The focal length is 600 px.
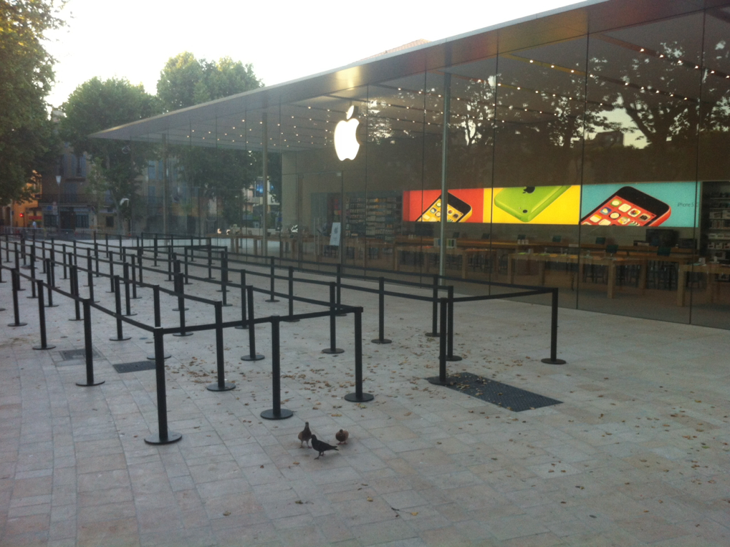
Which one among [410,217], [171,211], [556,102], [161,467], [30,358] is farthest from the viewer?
[171,211]

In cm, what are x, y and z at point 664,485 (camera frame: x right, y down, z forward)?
(213, 150, 423)

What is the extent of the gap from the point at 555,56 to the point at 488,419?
945cm

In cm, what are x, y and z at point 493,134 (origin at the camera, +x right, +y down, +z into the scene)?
(300, -324, 1394)

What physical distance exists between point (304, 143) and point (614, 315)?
11.1 meters

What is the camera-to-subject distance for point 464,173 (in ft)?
47.7

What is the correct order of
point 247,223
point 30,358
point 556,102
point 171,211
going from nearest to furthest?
point 30,358 < point 556,102 < point 247,223 < point 171,211

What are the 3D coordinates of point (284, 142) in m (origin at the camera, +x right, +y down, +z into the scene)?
(-2.62, -4.30, 19.52)

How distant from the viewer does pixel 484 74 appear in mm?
13865

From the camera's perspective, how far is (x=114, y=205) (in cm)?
3804

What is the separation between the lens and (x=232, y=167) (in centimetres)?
2196

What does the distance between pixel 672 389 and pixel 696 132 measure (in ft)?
20.4

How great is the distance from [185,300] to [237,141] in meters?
10.3

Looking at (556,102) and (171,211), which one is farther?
(171,211)

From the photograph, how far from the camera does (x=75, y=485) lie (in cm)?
420

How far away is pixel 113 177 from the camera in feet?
129

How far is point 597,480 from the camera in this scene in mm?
4296

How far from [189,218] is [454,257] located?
1363 cm

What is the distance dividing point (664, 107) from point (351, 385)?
8.59 meters

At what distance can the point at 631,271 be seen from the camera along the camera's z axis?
11614mm

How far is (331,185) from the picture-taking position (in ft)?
58.8

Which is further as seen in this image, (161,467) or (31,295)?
(31,295)

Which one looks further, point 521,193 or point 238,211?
point 238,211
